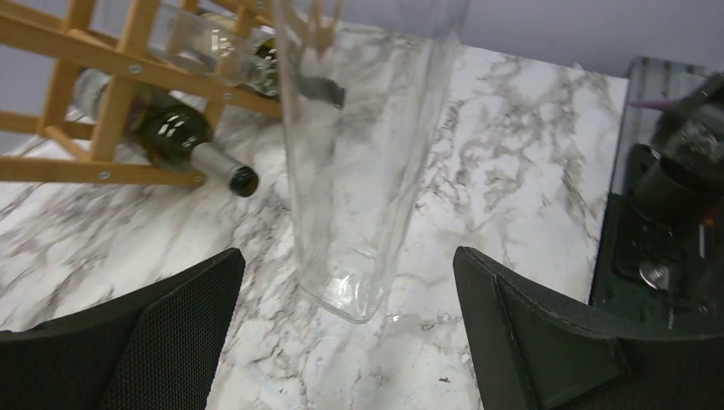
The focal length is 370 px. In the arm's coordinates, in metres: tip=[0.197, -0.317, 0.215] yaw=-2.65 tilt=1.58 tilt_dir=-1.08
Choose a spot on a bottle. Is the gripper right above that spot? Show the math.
Bottle: at (166, 128)
Where the gripper would land: (367, 392)
Offset right in the picture ≈ -0.193 m
Offset up in the picture ≈ 0.216 m
Picture right, in the arm's axes = (cos(yaw), sin(yaw)) = (cos(-2.65), sin(-2.65)) = (-0.882, -0.472)
Picture up, in the arm's axes = (-sin(yaw), cos(yaw)) = (0.472, -0.882)
Move = offset right × picture right + offset up × picture up = -0.193 × (-0.882, -0.472) + 0.216 × (0.472, -0.882) = (0.272, -0.099) m
New position = tip + move = (0.197, -0.317) + (0.272, -0.099) = (0.469, -0.416) m
Distance to move = √(0.272² + (-0.099)²) = 0.289 m
Lined up (within 0.02 m)? 0.289 ≥ 0.02, so no
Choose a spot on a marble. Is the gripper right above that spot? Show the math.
Marble: at (96, 239)
Where the gripper would land: (367, 392)
Offset right in the picture ≈ -0.300 m
Offset up in the picture ≈ 0.158 m
Picture right, in the arm's axes = (cos(yaw), sin(yaw)) = (cos(-2.65), sin(-2.65)) = (-0.882, -0.472)
Picture up, in the arm's axes = (-sin(yaw), cos(yaw)) = (0.472, -0.882)
Move = offset right × picture right + offset up × picture up = -0.300 × (-0.882, -0.472) + 0.158 × (0.472, -0.882) = (0.339, 0.002) m
New position = tip + move = (0.197, -0.317) + (0.339, 0.002) = (0.536, -0.315) m
Distance to move = √(0.339² + 0.002²) = 0.339 m
Lined up (within 0.02 m)? 0.339 ≥ 0.02, so no
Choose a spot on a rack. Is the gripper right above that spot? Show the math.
Rack: at (61, 38)
Where the gripper would land: (367, 392)
Offset right in the picture ≈ -0.222 m
Offset up in the picture ≈ 0.196 m
Picture right, in the arm's axes = (cos(yaw), sin(yaw)) = (cos(-2.65), sin(-2.65)) = (-0.882, -0.472)
Picture up, in the arm's axes = (-sin(yaw), cos(yaw)) = (0.472, -0.882)
Move = offset right × picture right + offset up × picture up = -0.222 × (-0.882, -0.472) + 0.196 × (0.472, -0.882) = (0.288, -0.068) m
New position = tip + move = (0.197, -0.317) + (0.288, -0.068) = (0.485, -0.385) m
Distance to move = √(0.288² + (-0.068)²) = 0.296 m
Lined up (within 0.02 m)? 0.296 ≥ 0.02, so no
